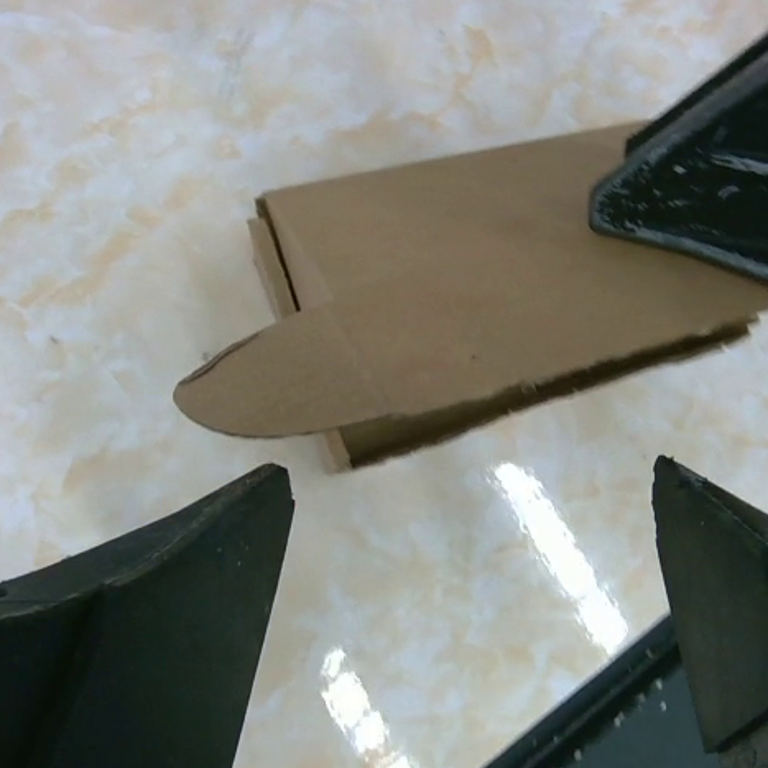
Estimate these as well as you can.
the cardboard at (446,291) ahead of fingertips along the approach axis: 0.047 metres
